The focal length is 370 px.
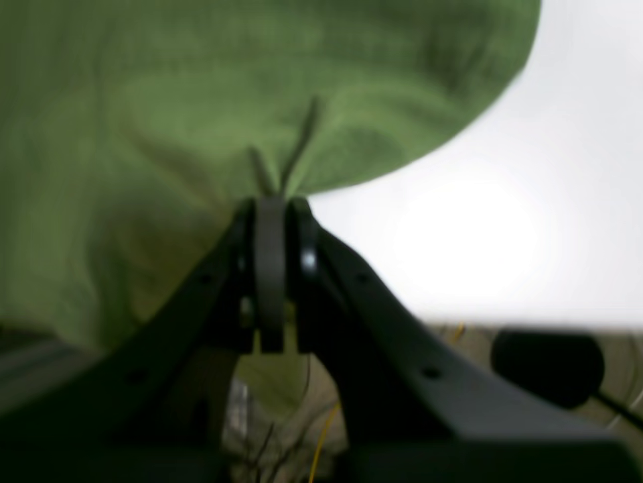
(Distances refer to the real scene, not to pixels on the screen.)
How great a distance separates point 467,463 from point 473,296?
0.147 meters

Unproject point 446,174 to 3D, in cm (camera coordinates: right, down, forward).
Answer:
(5.5, -3.0, 17.1)

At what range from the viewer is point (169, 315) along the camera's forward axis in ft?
0.228

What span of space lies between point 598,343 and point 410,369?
104.5 centimetres

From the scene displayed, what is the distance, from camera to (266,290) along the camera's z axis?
0.090 meters

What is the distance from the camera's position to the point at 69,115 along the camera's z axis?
0.476 feet

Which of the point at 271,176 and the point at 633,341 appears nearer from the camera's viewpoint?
the point at 271,176

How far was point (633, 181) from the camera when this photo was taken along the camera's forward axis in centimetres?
17.0

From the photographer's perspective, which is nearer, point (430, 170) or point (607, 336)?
point (430, 170)

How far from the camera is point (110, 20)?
0.149 metres

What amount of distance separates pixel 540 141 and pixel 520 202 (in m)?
0.027

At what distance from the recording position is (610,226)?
0.566 feet

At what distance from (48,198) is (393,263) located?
15.5 centimetres

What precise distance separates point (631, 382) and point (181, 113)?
1115mm

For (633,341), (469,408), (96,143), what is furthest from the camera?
(633,341)

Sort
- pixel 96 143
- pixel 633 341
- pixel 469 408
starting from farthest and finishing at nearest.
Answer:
pixel 633 341 > pixel 96 143 > pixel 469 408

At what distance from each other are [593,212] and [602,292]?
0.036m

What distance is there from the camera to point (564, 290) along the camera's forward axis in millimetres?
176

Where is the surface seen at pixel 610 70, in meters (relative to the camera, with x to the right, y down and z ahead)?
(0.120, -0.072, 0.165)

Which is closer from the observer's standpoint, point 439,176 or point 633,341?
point 439,176

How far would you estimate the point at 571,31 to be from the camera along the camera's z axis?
0.163m

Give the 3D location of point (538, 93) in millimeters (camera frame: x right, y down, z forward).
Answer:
(92, -63, 167)

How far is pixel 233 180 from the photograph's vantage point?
146 millimetres
